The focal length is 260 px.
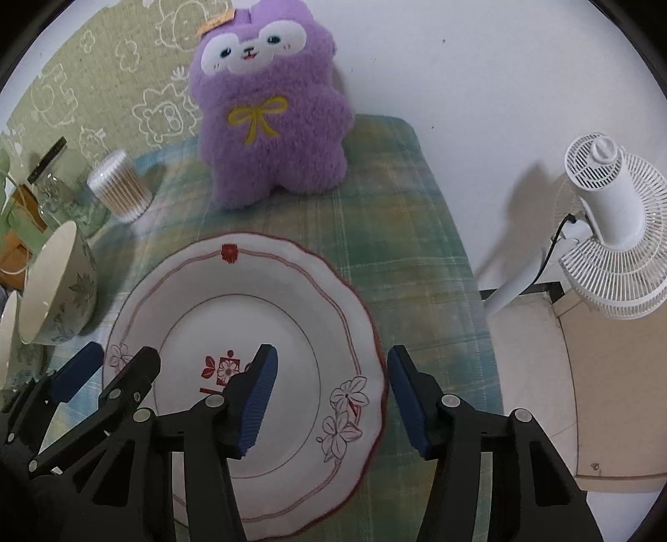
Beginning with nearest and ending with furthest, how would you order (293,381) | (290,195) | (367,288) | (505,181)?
(293,381) < (367,288) < (290,195) < (505,181)

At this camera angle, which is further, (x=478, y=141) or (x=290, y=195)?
(x=478, y=141)

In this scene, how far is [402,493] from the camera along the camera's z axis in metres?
0.104

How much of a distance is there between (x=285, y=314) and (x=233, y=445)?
0.093 metres

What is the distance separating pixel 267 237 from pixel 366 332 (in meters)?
0.079

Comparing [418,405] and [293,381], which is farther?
[293,381]

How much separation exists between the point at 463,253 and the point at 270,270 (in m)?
0.135

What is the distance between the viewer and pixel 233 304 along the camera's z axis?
15.6cm

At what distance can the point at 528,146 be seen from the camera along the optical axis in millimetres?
290

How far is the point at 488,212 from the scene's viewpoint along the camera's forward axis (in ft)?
1.476

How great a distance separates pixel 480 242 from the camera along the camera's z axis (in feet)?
1.783

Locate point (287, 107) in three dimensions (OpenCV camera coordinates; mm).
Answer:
(-32, -129, 151)

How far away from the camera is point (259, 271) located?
5.84 inches

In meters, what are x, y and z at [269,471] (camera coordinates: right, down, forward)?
(-0.035, 0.105, 0.115)

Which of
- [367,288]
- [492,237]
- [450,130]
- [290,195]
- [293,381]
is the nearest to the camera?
[293,381]

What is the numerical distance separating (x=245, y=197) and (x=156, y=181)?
17.3cm

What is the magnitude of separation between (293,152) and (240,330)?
130mm

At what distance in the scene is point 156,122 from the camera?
0.781ft

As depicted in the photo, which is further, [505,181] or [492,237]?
[492,237]

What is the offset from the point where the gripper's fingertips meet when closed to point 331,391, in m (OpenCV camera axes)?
(-0.001, 0.016, -0.008)

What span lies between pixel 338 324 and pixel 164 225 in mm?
206

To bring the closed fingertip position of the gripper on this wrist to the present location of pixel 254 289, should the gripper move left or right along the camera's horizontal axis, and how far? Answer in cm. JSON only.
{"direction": "left", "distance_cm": 4.9}

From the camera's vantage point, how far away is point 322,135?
6.69 inches

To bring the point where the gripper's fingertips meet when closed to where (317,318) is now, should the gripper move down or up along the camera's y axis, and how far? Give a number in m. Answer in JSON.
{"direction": "up", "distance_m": 0.019}

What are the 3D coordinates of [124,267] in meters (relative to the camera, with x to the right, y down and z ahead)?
(-0.205, -0.018, 0.194)

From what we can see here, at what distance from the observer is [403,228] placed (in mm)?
183

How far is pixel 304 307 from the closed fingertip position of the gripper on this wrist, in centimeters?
3.1
